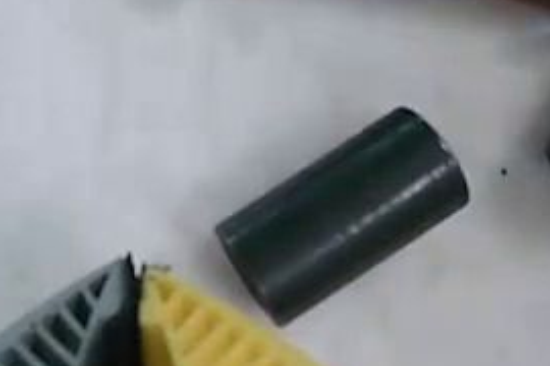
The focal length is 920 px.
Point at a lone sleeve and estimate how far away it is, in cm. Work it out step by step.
Pixel: (343, 214)
Opposite edges: (243, 279), (448, 146)
Size in pixels = √((448 - 243)² + (279 - 146)²) = 244 px
Physical size ≈ 3.6 cm
Depth = focal length · physical size / size in pixels = 920 · 3.6 / 244 = 13.6 cm
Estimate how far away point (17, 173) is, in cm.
14.8
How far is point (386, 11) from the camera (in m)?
0.146
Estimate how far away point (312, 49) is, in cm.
14.6
